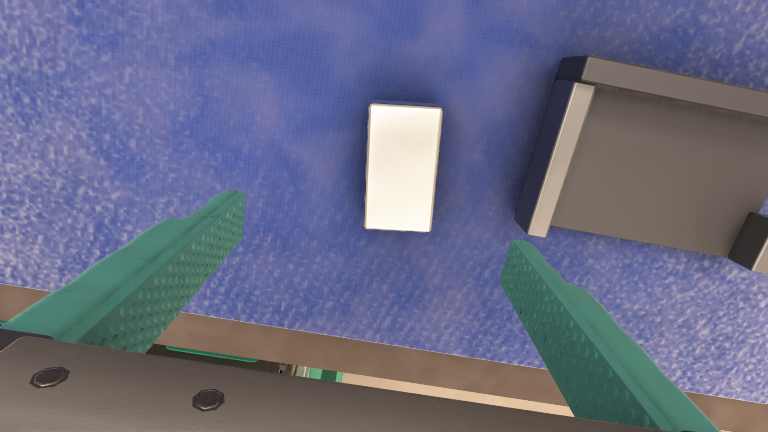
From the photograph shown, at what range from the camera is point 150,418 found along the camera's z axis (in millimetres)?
62

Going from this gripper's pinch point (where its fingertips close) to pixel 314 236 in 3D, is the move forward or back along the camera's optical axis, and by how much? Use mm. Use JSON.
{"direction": "forward", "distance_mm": 140}

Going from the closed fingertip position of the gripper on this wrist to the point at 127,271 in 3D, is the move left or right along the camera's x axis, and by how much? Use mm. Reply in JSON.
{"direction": "left", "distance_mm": 66}

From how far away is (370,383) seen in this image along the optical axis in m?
1.35

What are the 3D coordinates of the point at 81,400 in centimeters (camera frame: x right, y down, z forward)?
(-4.4, 2.7, 6.2)

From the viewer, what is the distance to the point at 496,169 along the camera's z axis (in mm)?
331

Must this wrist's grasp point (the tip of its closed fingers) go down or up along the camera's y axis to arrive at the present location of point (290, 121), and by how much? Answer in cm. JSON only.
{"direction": "up", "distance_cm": 8.2}

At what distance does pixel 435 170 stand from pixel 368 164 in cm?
4.7

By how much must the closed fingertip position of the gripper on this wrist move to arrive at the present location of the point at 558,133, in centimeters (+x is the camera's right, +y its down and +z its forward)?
(11.6, -6.4, 6.7)

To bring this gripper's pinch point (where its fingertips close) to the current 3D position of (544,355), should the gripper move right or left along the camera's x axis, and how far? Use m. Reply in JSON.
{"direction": "right", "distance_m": 0.062}

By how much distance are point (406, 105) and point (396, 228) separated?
8.7cm

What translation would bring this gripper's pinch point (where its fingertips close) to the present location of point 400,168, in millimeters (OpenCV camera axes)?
(15, -44, 87)

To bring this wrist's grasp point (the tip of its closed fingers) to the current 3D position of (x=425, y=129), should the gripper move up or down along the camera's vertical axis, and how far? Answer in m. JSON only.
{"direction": "up", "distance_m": 0.069}

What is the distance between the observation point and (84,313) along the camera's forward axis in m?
0.10

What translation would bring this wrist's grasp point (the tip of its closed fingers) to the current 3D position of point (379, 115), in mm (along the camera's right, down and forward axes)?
(0, -78, 75)

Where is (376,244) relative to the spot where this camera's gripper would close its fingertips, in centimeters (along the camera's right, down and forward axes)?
(-0.3, 1.2, 14.3)

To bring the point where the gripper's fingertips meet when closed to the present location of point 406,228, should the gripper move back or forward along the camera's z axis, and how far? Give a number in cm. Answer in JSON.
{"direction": "forward", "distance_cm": 10.1}

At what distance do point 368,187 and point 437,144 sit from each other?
0.06 meters

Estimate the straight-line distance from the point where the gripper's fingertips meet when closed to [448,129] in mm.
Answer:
146

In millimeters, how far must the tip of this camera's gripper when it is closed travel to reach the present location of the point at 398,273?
157
